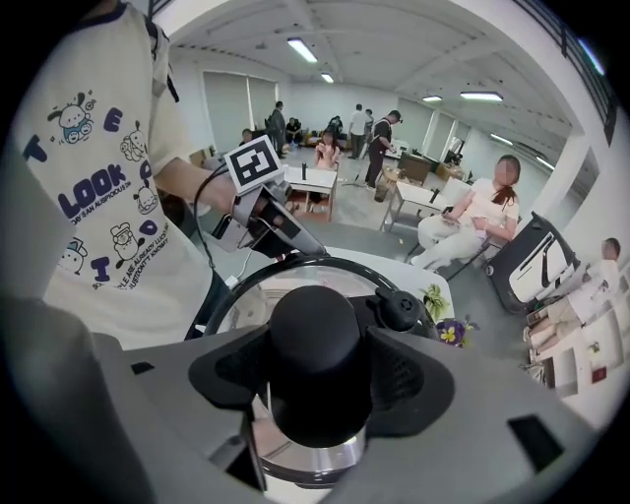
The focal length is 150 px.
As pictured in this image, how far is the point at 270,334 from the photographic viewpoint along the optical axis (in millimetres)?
81

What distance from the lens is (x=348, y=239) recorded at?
1.686 m

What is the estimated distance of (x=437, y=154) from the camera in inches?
170.39

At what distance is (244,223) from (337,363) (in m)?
0.198

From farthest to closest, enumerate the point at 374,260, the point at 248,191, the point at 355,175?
the point at 355,175, the point at 374,260, the point at 248,191

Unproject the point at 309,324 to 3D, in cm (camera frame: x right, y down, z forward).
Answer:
(-0.6, 3.9, 7.8)

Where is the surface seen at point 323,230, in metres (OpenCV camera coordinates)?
(0.037, -0.278, 1.749)

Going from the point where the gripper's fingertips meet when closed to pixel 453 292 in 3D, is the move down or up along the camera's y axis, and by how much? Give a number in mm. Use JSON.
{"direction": "down", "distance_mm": 356}

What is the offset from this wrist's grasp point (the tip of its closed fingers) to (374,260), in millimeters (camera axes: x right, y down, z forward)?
(188, -33, 372)

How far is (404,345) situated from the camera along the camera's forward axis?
0.059 meters

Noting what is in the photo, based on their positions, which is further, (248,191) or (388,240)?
(388,240)

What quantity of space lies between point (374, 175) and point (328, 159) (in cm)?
115.1

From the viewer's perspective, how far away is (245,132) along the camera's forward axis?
2226mm

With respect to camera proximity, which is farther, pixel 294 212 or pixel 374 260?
pixel 294 212

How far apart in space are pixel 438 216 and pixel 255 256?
5.574 feet

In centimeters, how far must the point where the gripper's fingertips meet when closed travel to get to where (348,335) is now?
3.9

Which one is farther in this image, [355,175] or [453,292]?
[355,175]

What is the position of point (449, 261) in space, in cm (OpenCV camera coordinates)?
(94.6, 5.2, 89.0)

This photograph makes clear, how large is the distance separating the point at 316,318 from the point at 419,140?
23.043 ft

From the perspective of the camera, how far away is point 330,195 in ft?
5.077

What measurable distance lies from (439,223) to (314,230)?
4.143 feet

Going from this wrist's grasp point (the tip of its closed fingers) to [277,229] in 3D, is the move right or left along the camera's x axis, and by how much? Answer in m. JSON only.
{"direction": "left", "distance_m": 0.056}

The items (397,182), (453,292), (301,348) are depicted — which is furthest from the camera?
(397,182)

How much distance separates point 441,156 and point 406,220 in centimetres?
579.4

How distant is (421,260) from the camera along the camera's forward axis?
3.933 feet

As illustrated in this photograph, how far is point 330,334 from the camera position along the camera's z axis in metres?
0.075

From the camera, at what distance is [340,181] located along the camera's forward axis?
9.938ft
